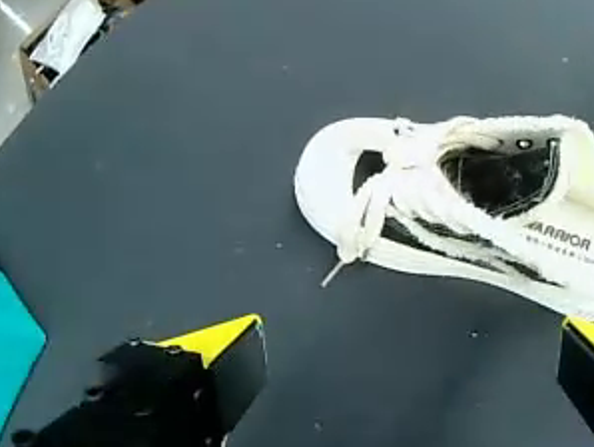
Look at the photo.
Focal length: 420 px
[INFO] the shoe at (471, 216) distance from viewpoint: 19.9 centimeters
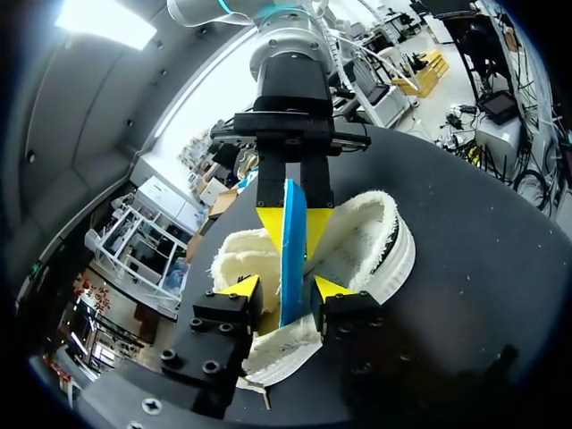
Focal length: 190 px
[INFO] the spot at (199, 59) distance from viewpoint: 290.3 centimeters
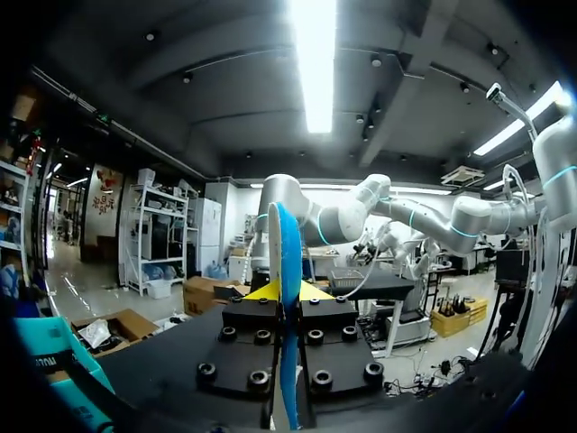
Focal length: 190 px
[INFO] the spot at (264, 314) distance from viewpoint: 7.3 centimeters
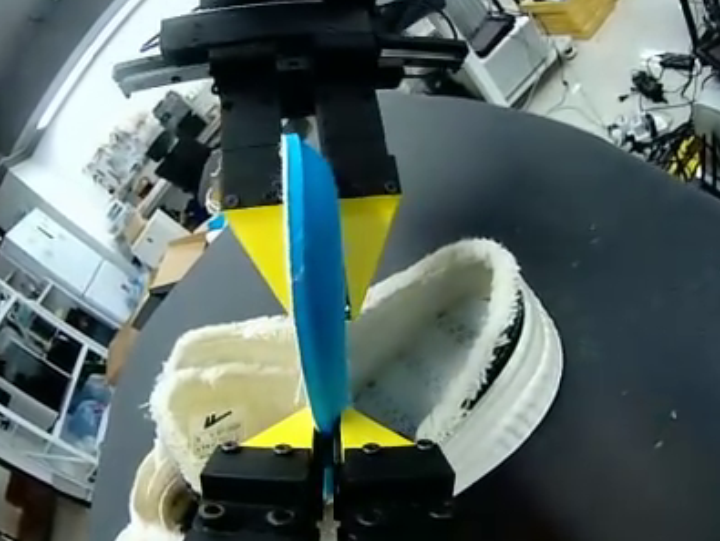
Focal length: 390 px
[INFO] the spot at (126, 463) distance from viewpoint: 36.2 centimeters
